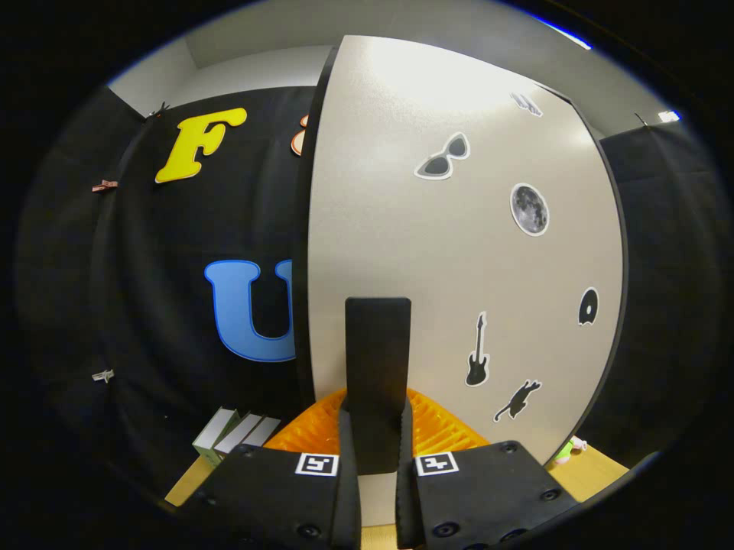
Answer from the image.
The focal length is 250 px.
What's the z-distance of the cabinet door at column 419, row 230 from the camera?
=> 15.9 cm
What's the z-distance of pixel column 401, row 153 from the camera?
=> 15.5 cm
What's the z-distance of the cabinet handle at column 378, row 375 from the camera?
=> 11.5 cm
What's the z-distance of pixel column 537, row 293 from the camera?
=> 17.1 cm
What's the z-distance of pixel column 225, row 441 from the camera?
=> 26.9 cm
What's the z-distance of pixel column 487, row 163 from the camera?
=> 16.2 cm
